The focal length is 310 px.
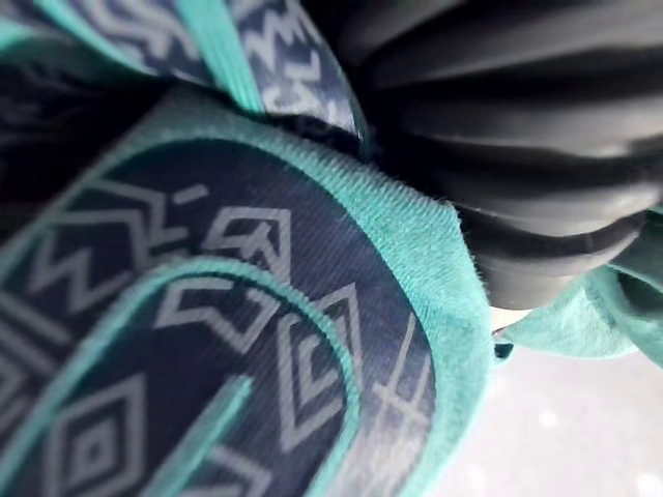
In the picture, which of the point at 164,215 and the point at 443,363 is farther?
the point at 443,363

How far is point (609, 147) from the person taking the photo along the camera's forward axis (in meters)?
0.05

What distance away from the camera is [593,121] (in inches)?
1.72

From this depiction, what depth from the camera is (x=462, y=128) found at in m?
0.05

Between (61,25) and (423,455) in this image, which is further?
(423,455)

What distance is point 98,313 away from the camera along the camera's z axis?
3.5 centimetres

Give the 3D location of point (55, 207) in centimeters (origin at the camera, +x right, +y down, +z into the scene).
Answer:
(-3.3, -0.6, 3.7)

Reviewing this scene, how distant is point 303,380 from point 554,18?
57mm

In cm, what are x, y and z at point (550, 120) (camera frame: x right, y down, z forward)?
(3.0, -2.0, 4.5)

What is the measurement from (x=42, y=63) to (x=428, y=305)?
0.07 m

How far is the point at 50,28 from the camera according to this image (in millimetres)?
38

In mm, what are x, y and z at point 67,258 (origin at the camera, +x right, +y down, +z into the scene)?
(-31, 0, 35)

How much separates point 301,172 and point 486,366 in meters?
0.06

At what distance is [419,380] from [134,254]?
5.2cm

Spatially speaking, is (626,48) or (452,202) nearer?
(626,48)

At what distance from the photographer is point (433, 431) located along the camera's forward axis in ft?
0.21

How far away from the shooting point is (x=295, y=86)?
0.05 m

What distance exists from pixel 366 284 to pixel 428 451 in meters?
0.04

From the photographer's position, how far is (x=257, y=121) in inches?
2.03

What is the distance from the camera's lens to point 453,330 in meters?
0.07

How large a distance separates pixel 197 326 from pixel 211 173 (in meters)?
0.02
